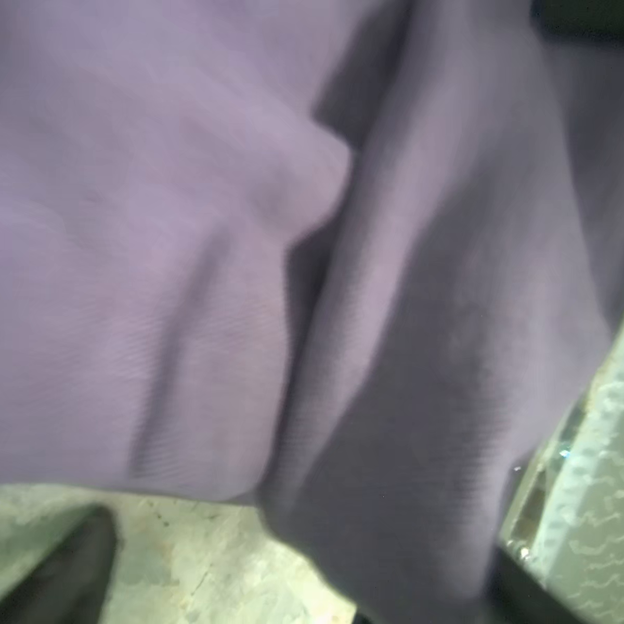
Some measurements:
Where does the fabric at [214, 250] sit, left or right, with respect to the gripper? left
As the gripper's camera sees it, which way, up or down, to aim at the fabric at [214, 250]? up
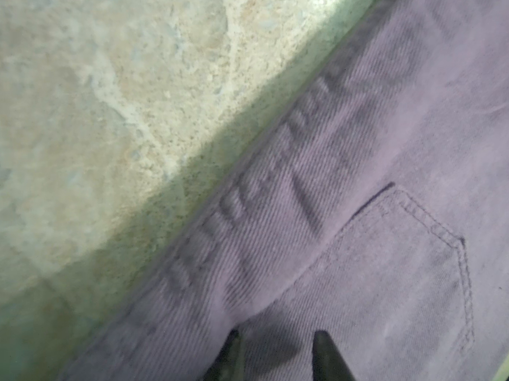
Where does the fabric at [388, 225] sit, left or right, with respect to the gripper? right
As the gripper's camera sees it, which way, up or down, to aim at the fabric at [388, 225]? up
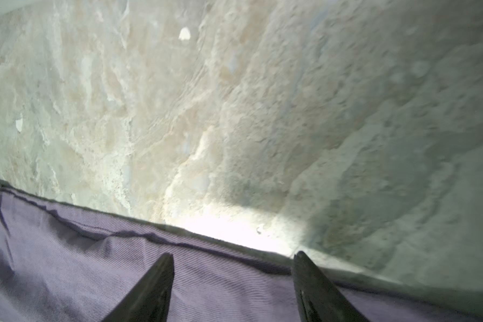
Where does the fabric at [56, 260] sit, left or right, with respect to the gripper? left
